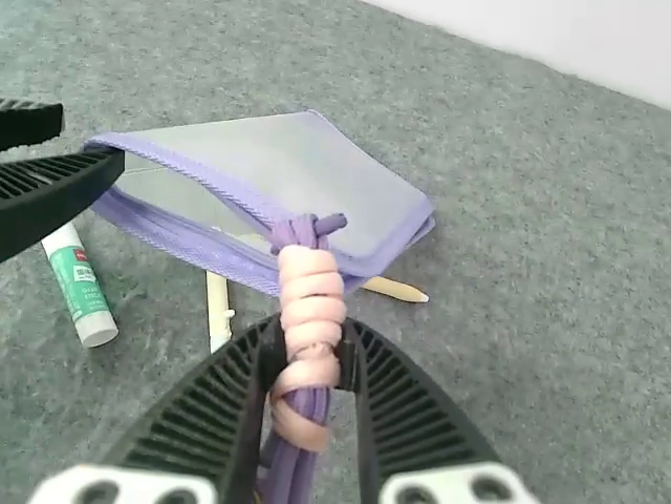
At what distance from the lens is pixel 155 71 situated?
0.378m

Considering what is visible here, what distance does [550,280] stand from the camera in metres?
0.349

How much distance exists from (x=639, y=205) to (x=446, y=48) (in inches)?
8.74

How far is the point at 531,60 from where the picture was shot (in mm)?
465

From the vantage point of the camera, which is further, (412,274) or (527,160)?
(527,160)

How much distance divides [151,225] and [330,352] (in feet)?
0.335

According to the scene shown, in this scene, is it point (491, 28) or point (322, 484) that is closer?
point (322, 484)

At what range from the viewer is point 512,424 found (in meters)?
0.295

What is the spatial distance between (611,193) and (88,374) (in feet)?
1.342

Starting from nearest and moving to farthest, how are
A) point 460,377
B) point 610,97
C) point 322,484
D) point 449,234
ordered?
point 322,484 → point 460,377 → point 449,234 → point 610,97

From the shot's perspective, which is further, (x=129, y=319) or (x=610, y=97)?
(x=610, y=97)

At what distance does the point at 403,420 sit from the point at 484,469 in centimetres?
1.9

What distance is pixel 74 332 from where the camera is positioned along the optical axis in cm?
27.6

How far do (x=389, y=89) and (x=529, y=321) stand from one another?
0.226 meters

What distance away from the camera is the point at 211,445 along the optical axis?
3.32 inches

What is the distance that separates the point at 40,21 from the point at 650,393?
21.14 inches

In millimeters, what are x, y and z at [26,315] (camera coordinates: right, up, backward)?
(-185, -36, -275)

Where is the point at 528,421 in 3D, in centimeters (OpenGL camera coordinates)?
(11.5, -10.5, -29.7)

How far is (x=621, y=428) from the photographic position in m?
0.305

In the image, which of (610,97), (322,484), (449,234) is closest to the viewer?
(322,484)

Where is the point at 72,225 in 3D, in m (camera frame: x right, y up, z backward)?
(-0.171, 0.017, -0.298)

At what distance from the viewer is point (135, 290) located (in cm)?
29.3

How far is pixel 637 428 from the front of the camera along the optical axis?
307 mm
